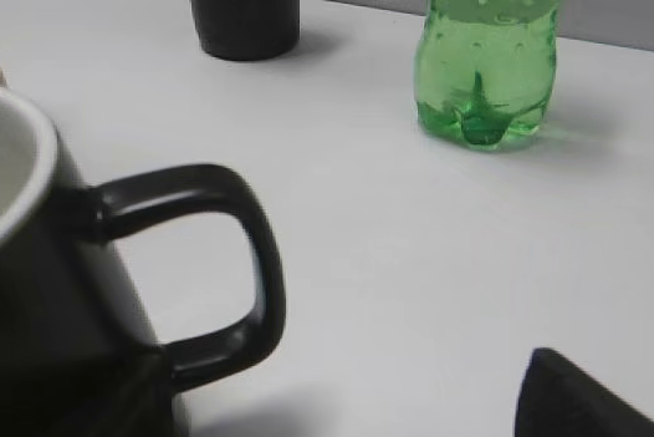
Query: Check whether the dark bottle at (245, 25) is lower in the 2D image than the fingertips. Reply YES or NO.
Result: NO.
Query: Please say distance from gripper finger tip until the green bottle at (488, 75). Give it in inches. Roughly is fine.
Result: Roughly 7 in.
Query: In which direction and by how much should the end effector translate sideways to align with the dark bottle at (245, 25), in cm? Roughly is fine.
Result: About 5 cm left.
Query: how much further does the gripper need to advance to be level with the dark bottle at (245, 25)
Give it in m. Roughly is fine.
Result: Around 0.26 m forward.
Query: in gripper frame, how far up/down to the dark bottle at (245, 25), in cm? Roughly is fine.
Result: The gripper should go 6 cm up.
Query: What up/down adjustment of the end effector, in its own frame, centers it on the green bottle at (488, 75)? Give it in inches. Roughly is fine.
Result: Go 2 in up.
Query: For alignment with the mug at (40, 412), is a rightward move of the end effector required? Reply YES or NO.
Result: NO.
